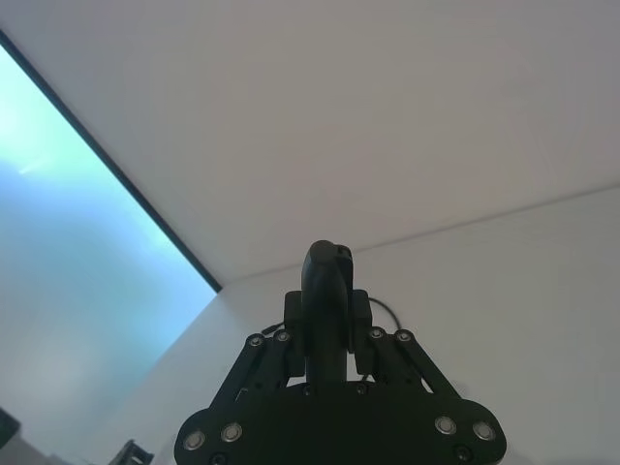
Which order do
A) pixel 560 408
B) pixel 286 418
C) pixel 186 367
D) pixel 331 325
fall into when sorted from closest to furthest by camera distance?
1. pixel 286 418
2. pixel 331 325
3. pixel 560 408
4. pixel 186 367

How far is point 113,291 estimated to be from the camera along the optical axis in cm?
104.5

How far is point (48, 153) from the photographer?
90.6 cm

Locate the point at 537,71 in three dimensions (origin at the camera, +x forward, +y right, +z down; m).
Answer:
(0.474, 0.283, -0.203)

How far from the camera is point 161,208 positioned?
3.084ft

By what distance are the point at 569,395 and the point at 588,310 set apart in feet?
0.336

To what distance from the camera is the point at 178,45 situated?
642 millimetres

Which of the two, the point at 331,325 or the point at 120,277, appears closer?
the point at 331,325

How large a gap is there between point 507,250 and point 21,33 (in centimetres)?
98.8

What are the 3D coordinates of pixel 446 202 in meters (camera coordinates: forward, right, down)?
(0.630, 0.222, -0.049)

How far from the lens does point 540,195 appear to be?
572 millimetres

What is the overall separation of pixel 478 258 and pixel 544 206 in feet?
0.423

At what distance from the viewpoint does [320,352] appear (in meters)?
0.152

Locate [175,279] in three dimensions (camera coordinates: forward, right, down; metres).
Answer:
(1.113, -0.398, 0.138)

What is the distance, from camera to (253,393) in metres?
0.124

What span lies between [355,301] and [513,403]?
33.1cm

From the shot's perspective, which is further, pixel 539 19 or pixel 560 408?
pixel 539 19

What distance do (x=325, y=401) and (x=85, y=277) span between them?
3.555 feet

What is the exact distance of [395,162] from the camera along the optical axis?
0.612m

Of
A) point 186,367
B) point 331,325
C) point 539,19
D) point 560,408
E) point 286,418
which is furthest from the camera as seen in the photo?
point 186,367

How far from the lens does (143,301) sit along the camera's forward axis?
108.9 centimetres

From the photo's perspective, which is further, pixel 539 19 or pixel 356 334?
pixel 539 19

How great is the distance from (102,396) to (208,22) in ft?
3.431
